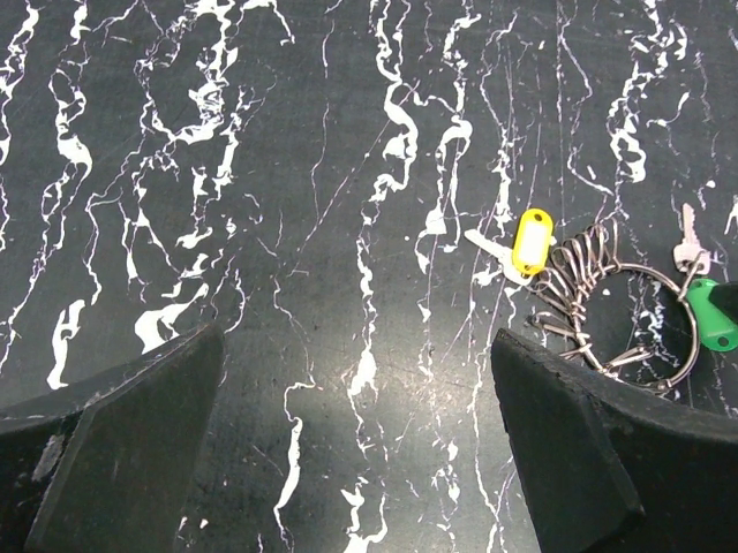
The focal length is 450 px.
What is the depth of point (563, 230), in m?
0.31
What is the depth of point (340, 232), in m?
0.29
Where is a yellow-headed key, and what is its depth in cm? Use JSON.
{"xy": [531, 241], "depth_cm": 29.8}
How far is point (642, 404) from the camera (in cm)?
8.3
